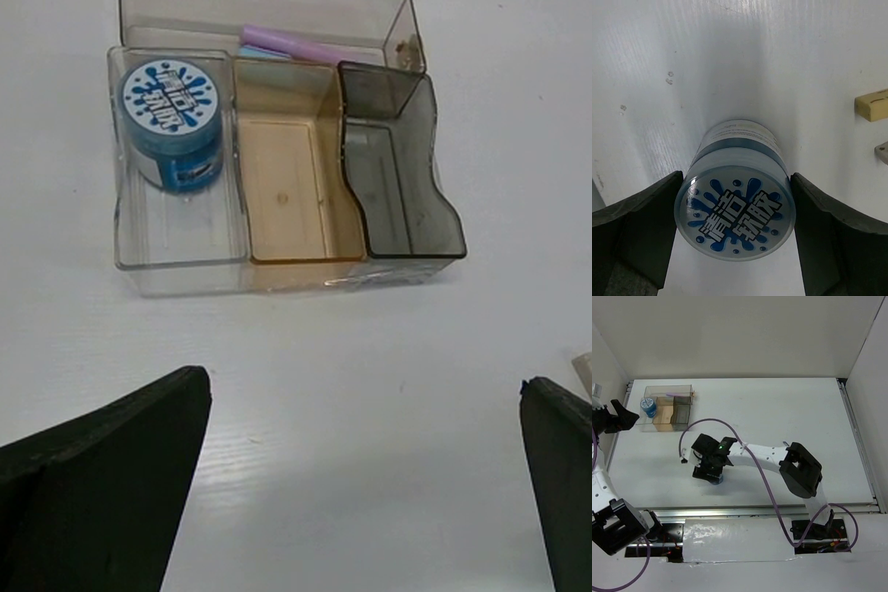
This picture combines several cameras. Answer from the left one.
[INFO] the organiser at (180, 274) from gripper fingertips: 10.1 in.
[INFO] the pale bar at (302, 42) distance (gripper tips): 16.6 in.
